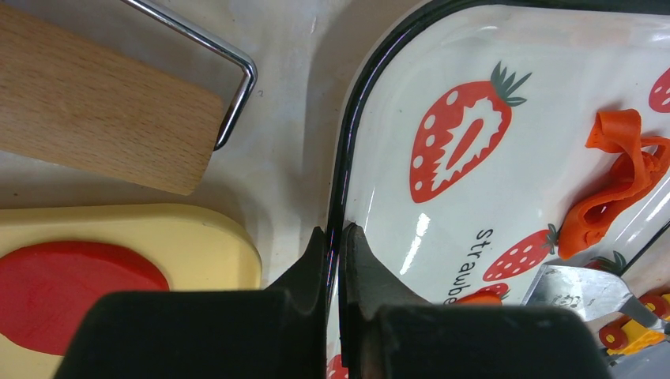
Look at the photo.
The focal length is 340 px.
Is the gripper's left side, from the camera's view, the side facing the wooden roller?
yes
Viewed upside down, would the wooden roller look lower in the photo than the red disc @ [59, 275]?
yes
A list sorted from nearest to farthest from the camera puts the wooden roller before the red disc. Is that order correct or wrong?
correct
